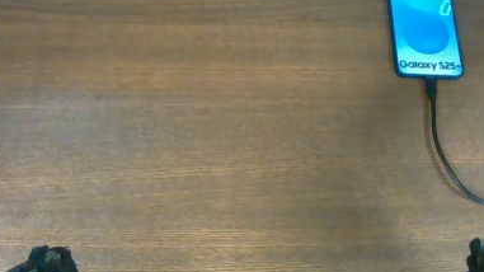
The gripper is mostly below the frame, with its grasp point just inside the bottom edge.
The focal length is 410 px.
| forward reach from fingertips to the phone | 42 centimetres |
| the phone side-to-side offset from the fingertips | Right 17 centimetres |
